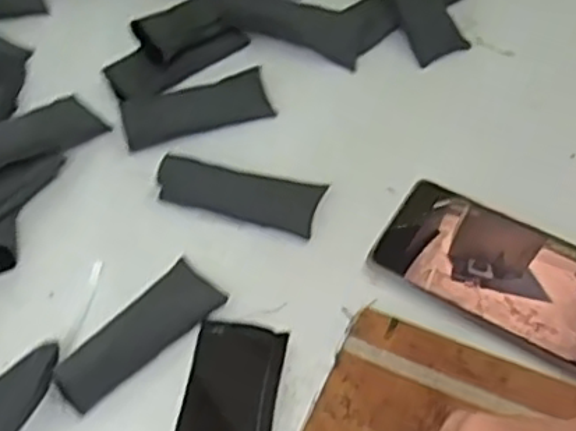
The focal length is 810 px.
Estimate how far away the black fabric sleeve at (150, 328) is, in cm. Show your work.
Opposite edges: (64, 399), (205, 278)
Physical span ≈ 10.9 cm
Apparent span = √((205 - 64)² + (399 - 278)²) = 186 px
Depth = focal length · physical span / apparent span = 810 · 10.9 / 186 = 47.5 cm
